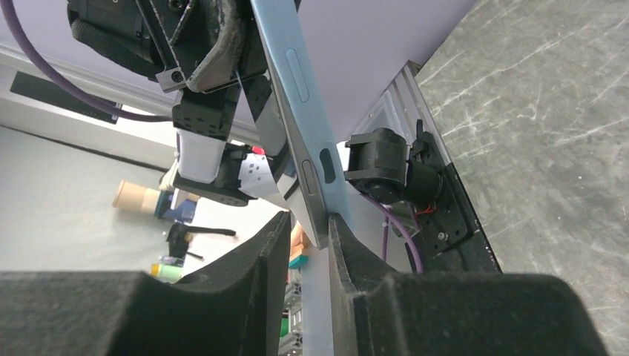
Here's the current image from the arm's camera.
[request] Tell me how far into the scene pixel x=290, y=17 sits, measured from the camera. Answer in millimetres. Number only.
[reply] 94
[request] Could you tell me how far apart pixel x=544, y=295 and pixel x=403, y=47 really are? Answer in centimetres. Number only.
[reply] 66.9
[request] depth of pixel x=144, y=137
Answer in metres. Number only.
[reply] 2.960
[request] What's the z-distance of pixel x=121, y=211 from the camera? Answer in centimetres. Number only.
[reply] 271.4
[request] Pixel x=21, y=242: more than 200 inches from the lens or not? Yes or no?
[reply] no
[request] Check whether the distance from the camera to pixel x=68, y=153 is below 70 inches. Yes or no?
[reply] no
